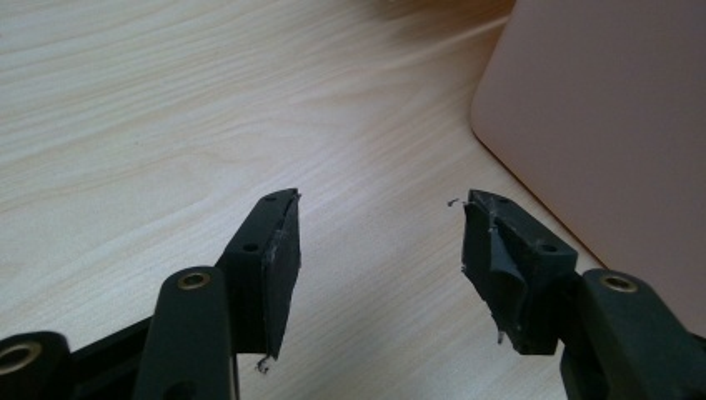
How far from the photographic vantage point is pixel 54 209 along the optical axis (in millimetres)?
152

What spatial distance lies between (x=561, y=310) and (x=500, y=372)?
0.07m

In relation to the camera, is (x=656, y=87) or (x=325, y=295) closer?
(x=656, y=87)

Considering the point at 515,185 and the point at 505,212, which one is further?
the point at 515,185

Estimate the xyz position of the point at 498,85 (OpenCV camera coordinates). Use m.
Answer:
(0.064, -0.050, 0.158)

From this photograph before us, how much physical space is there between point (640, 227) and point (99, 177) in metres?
0.22

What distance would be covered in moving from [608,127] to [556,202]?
44 mm

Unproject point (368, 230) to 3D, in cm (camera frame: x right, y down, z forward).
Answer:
(0.7, 1.3, 15.9)

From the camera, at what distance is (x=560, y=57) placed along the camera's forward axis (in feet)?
0.42

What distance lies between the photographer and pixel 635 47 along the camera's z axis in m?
0.11

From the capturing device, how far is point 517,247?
0.08m

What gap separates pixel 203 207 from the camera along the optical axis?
15.8cm

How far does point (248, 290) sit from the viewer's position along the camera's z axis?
73 mm

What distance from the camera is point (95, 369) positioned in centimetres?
6.2

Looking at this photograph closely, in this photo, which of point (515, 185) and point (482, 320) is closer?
point (482, 320)

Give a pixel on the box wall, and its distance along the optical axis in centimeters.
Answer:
[600, 125], 12.8 centimeters

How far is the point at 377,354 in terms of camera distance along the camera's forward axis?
13.4 cm

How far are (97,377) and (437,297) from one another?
0.12 meters
